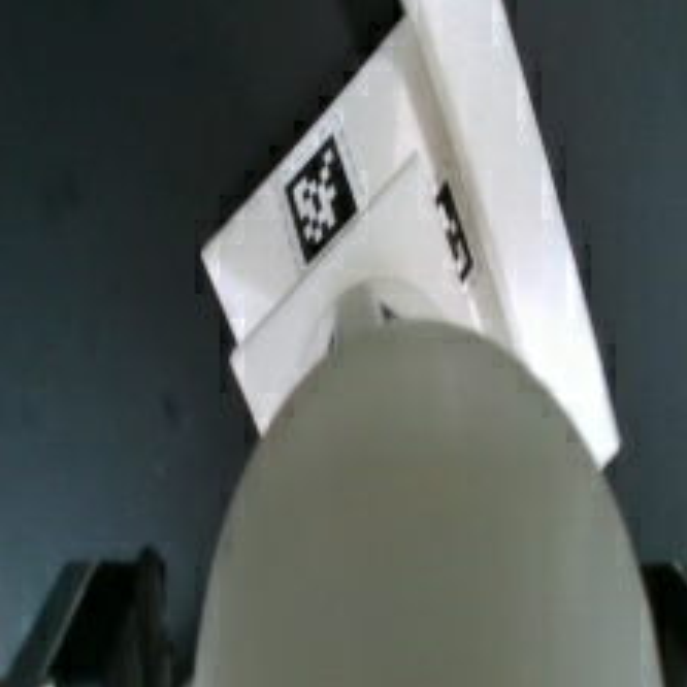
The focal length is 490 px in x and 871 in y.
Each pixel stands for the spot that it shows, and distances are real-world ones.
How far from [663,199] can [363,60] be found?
11.8 cm

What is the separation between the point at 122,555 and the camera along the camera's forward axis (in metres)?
0.20

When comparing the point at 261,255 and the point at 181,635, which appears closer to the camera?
the point at 261,255

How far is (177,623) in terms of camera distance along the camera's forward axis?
0.21m

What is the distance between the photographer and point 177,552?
0.20 m

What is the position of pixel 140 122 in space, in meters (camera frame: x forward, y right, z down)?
(0.175, -0.072, -0.044)

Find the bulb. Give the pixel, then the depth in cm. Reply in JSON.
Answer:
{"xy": [400, 509], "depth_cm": 6.3}

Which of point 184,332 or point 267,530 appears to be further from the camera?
point 184,332

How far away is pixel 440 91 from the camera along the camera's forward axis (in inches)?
6.16

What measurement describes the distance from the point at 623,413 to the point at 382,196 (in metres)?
0.13

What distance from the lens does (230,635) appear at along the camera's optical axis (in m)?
0.06

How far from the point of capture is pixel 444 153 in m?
0.17

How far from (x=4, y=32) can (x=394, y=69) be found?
135mm

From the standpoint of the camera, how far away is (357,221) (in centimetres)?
12.2

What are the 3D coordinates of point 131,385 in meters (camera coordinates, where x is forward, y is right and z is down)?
(0.191, -0.082, 0.009)

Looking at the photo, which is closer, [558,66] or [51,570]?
[558,66]

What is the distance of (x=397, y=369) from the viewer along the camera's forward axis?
7.0 centimetres
